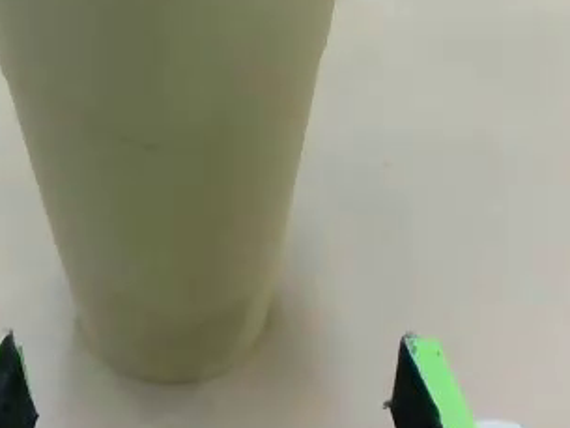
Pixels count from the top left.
**Find the depth of point column 122, row 387. I need it in inches. Use a full sentence.**
The camera depth at point column 122, row 387 is 8.3 inches.

**Is point column 294, row 55 at a shallower depth than point column 245, row 240? (yes/no)**
yes

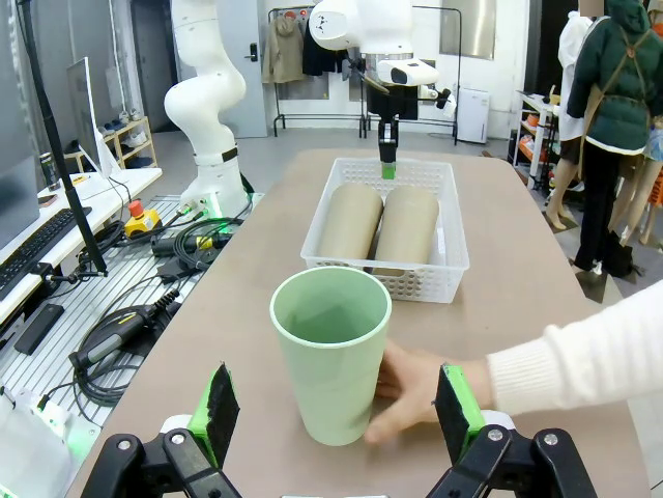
**Find the depth of point column 18, row 178. I need it in inches. Use a full sentence.**
The camera depth at point column 18, row 178 is 32.3 inches.

**Is point column 476, row 74 at a shallower depth than point column 408, row 128? (yes/no)**
yes

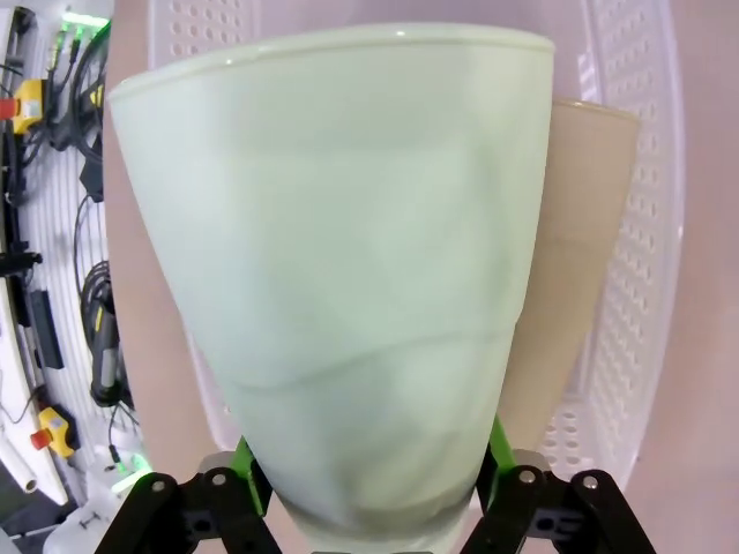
**Find the depth of point column 551, row 16. I need it in inches. Use a full sentence.**
The camera depth at point column 551, row 16 is 6.9 inches.

**Is point column 30, row 464 at a shallower depth than point column 586, row 444? (yes/no)**
no

